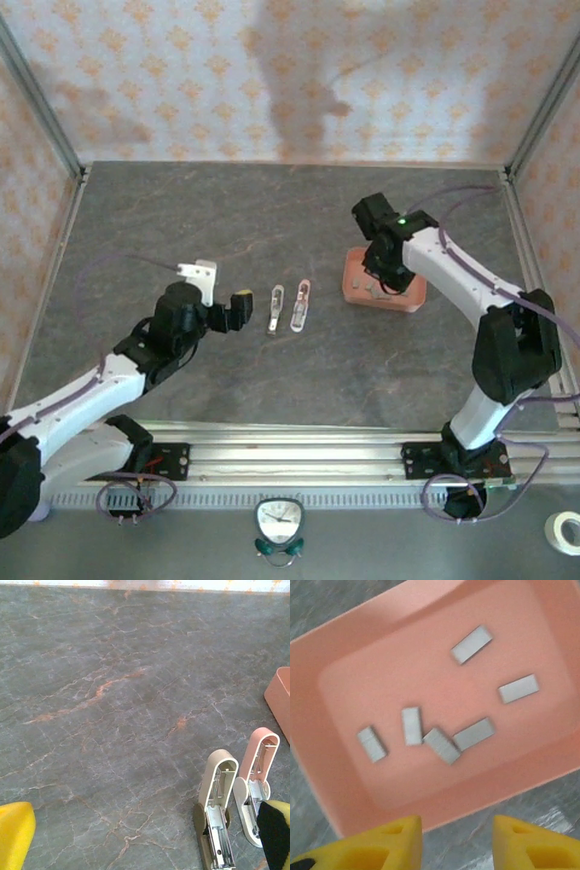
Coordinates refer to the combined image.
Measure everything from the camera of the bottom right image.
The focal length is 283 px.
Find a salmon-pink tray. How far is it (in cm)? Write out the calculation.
Pixel: (302, 739)
Edge pixels: (399, 585), (494, 803)
Apparent span = √((494 - 399)² + (803 - 585)²) = 238 px
True span ≈ 13.1 cm
Depth = focal length · true span / apparent span = 283 · 13.1 / 238 = 15.6 cm
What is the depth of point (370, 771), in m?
0.207
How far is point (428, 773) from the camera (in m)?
0.205
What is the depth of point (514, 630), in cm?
19.0
